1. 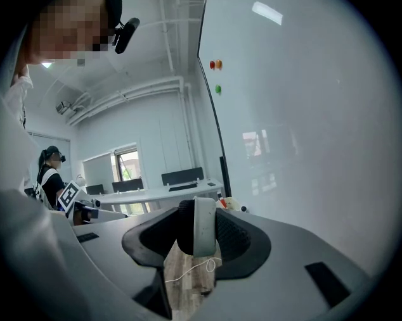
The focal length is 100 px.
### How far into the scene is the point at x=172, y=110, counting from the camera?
191 centimeters

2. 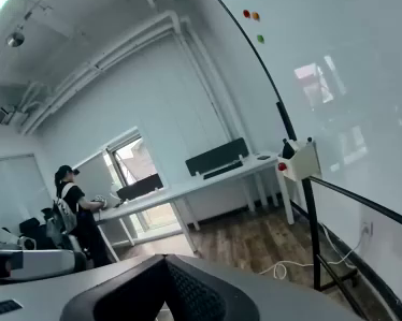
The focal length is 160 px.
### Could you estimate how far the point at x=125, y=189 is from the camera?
229 centimeters

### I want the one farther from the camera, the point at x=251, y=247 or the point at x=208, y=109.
the point at x=208, y=109

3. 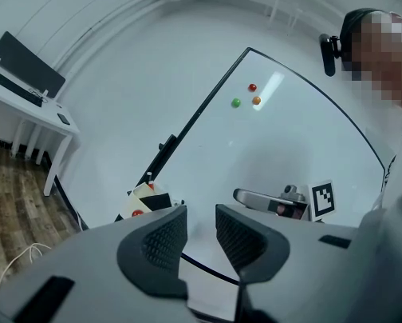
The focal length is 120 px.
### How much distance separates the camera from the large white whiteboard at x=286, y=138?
38 centimeters

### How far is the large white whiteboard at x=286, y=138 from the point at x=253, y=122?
13 centimeters

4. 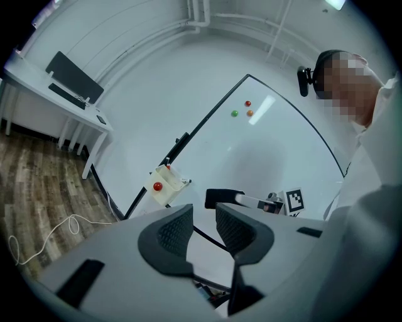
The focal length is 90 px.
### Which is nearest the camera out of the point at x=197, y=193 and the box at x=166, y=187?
the box at x=166, y=187

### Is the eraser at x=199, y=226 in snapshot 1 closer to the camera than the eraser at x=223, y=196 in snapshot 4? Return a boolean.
true

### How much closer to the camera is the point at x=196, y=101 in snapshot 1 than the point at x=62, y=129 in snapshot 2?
40 centimeters

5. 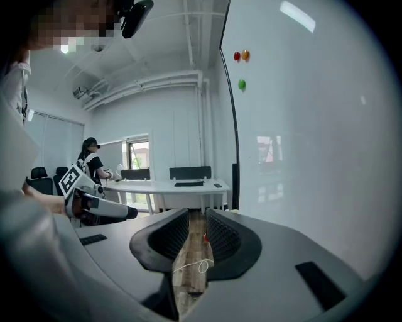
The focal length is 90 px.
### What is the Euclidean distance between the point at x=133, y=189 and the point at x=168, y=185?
57 centimeters

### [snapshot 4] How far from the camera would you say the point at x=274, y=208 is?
19 centimeters

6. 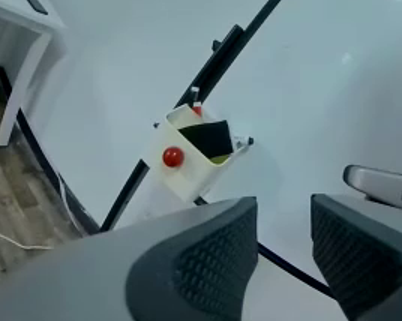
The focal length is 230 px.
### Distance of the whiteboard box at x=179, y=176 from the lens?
37 centimeters

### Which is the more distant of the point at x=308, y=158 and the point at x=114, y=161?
the point at x=114, y=161

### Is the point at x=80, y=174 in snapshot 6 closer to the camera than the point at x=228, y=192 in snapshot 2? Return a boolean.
true

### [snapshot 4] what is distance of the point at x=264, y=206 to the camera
20 centimeters

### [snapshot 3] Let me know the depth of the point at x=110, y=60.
48 centimeters

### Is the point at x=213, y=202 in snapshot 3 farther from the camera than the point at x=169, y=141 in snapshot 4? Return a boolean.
false

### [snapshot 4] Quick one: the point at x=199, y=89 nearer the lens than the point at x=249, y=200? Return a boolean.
false

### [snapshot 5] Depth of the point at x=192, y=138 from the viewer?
188 centimeters

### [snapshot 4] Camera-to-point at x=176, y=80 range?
50 centimeters

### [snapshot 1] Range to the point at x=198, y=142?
191 centimeters

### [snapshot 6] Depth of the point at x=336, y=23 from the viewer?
30 centimeters

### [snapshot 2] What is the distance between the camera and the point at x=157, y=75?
217 centimeters

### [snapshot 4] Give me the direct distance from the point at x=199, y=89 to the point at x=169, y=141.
34 centimeters

